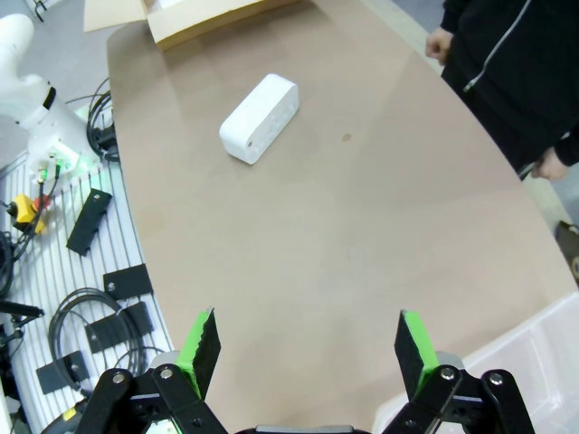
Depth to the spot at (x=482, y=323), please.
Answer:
I'd estimate 386 mm.
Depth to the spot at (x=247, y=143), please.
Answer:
I'd estimate 434 mm.
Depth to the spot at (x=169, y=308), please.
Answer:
I'd estimate 425 mm.
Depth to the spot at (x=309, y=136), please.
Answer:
I'd estimate 503 mm.
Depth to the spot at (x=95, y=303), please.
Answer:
I'd estimate 569 mm.
